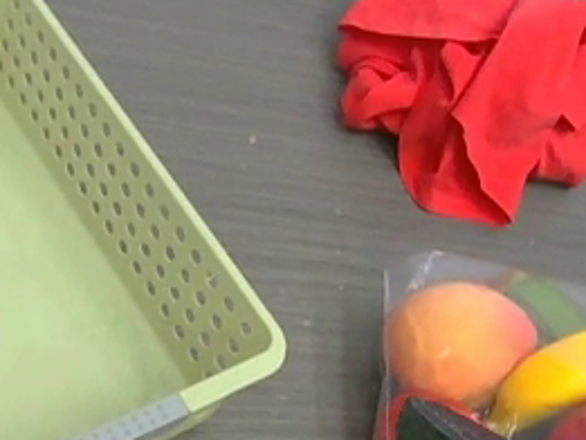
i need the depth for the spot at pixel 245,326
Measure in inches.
16.4
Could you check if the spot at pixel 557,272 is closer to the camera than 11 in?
No
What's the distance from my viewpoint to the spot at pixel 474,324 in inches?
18.7
